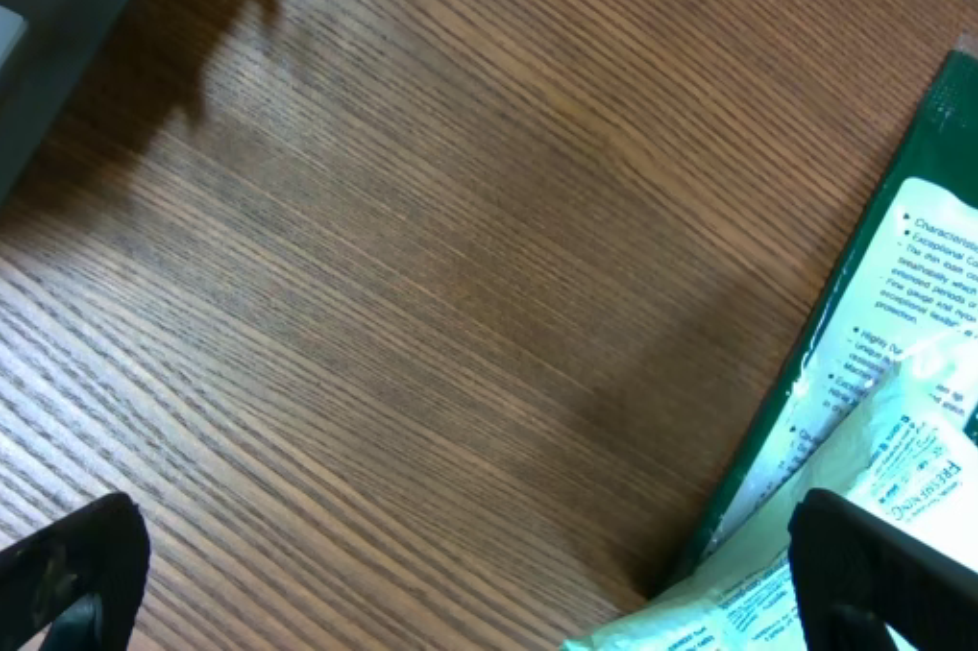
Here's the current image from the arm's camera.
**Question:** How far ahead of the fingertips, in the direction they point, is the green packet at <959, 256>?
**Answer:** Approx. 9.3 cm.

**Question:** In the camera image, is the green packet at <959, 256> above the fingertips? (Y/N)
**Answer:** Y.

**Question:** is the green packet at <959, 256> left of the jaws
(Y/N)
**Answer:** N.

